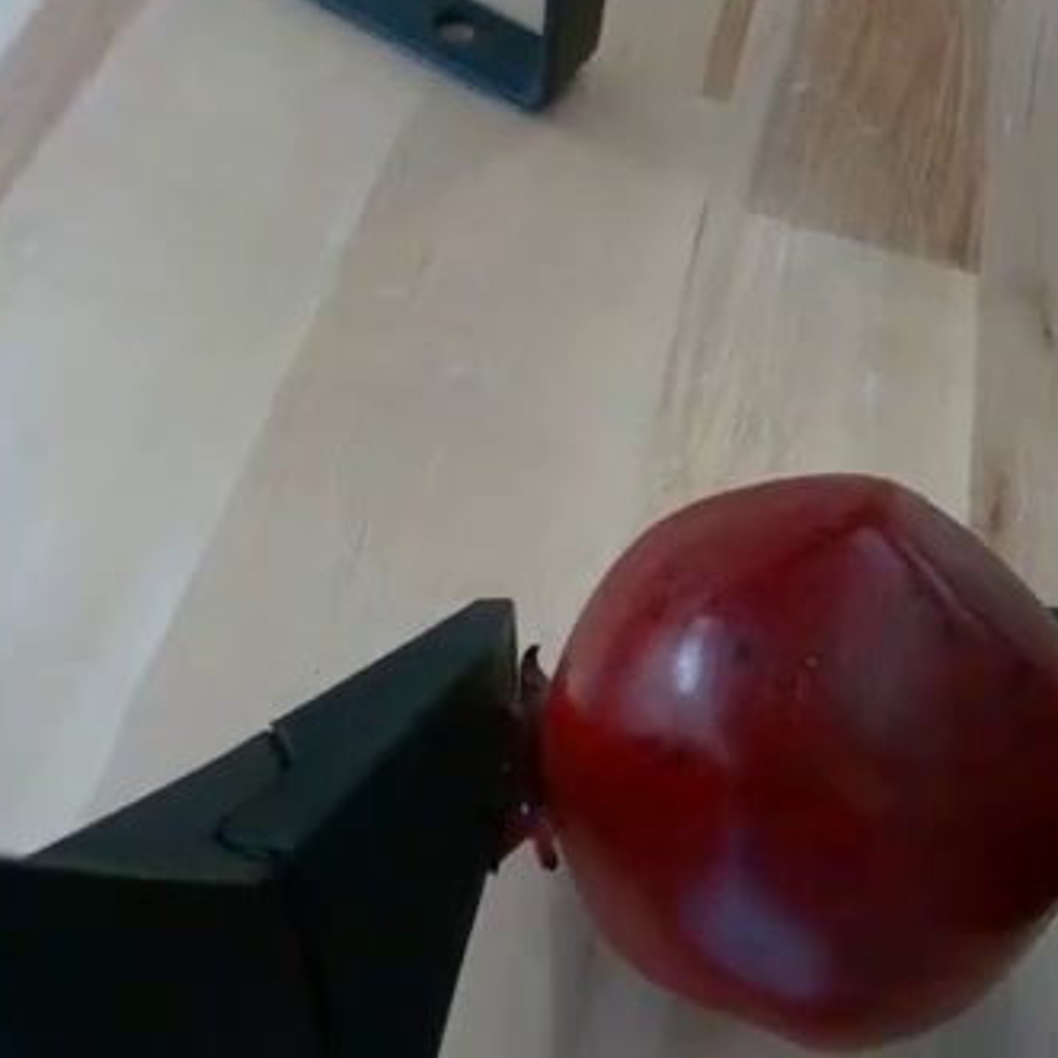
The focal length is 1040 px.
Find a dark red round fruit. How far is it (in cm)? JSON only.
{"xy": [816, 733], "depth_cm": 7.3}
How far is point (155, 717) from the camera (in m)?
0.109
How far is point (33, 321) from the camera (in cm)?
12.9
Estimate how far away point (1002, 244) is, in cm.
16.6
